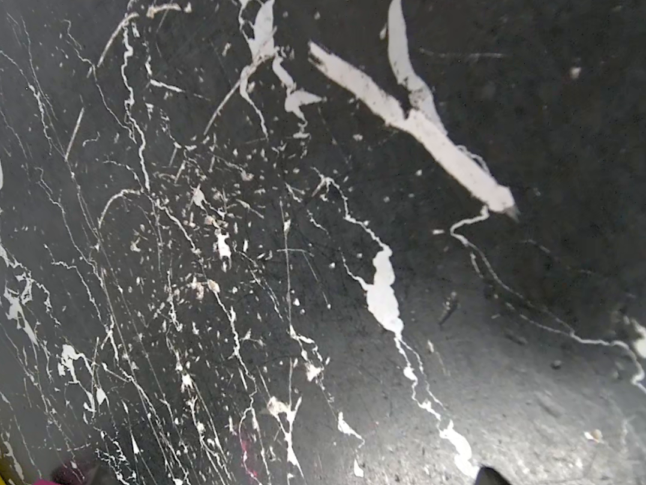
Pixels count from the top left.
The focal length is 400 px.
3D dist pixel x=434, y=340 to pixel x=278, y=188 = 7.5 centimetres
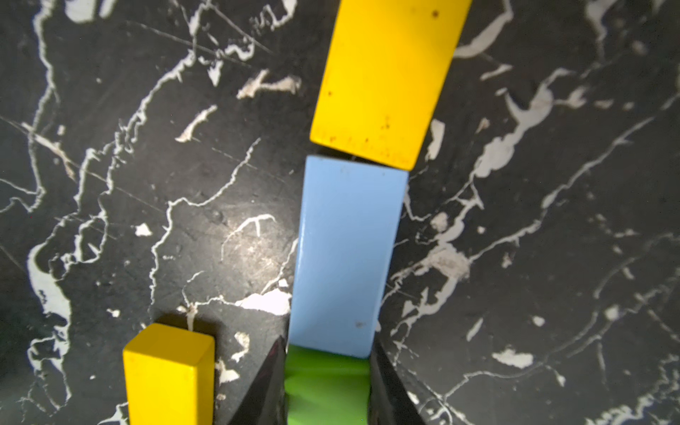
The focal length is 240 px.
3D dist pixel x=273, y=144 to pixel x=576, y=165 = 9.5 centimetres
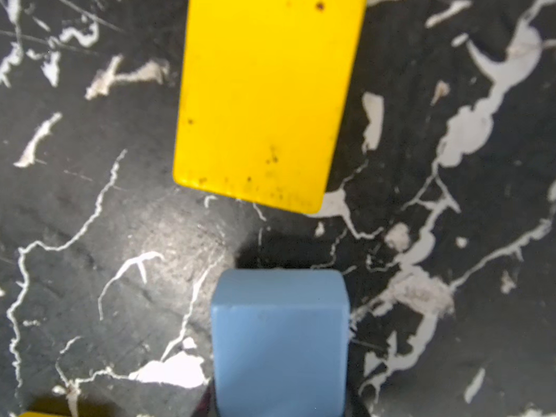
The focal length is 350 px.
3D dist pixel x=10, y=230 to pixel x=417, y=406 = 11.6 centimetres
